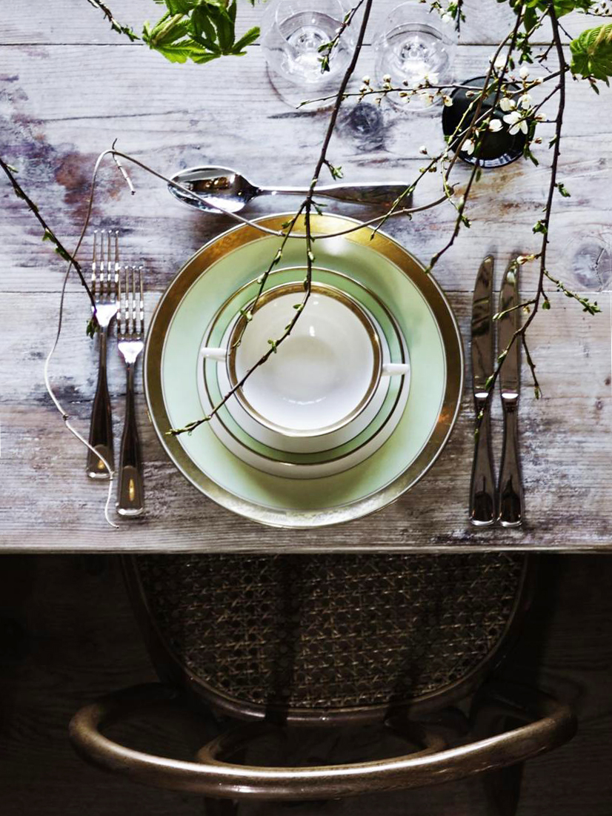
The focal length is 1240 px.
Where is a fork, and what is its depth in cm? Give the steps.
Pixel: (104, 322)
Edge pixels: (98, 476), (106, 232)
Apparent size = √((106 − 98)² + (476 − 232)²) = 244 px
Actual size ≈ 21.1 cm
Distance = focal length × actual size / apparent size = 1240 × 21.1 / 244 = 107.2 cm
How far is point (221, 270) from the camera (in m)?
1.051
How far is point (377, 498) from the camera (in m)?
1.047
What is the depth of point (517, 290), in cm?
106.7
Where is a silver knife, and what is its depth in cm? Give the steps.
Pixel: (481, 395)
Edge pixels: (481, 525), (489, 256)
Apparent size = √((489 − 481)² + (525 − 256)²) = 269 px
Actual size ≈ 23.1 cm
Distance = focal length × actual size / apparent size = 1240 × 23.1 / 269 = 106.5 cm
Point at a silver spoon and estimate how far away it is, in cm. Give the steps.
Pixel: (243, 190)
Edge pixels: (168, 187), (410, 196)
Apparent size = √((410 − 168)² + (196 − 187)²) = 242 px
Actual size ≈ 20.8 cm
Distance = focal length × actual size / apparent size = 1240 × 20.8 / 242 = 106.6 cm
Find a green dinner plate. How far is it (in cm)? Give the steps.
Pixel: (377, 278)
Edge pixels: (144, 364), (460, 381)
Apparent size = √((460 − 144)² + (381 − 364)²) = 316 px
Actual size ≈ 26.8 cm
Distance = focal length × actual size / apparent size = 1240 × 26.8 / 316 = 105.2 cm
